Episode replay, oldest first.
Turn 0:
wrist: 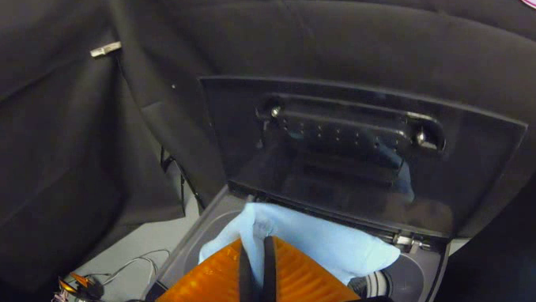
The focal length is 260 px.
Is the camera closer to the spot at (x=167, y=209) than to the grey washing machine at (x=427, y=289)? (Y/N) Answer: N
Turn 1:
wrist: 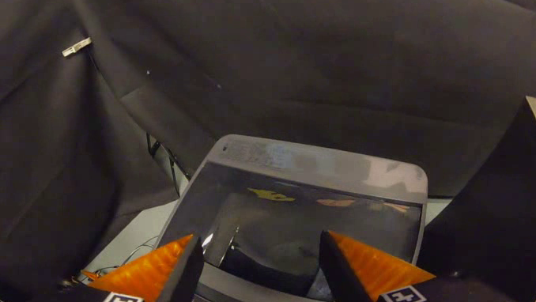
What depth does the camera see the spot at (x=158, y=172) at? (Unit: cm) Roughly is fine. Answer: 120 cm
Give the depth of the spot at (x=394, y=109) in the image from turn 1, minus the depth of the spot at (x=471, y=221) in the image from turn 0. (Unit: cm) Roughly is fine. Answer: 36 cm
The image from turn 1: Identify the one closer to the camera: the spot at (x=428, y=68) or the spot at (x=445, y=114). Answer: the spot at (x=428, y=68)
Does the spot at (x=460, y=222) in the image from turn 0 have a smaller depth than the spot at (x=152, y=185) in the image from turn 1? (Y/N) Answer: Y
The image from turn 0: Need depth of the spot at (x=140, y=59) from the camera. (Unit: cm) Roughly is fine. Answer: 76 cm
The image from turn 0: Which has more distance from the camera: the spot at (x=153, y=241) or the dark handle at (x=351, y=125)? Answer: the spot at (x=153, y=241)
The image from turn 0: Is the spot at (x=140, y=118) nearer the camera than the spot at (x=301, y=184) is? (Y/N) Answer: N
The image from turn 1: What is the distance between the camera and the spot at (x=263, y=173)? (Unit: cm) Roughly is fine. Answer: 39 cm
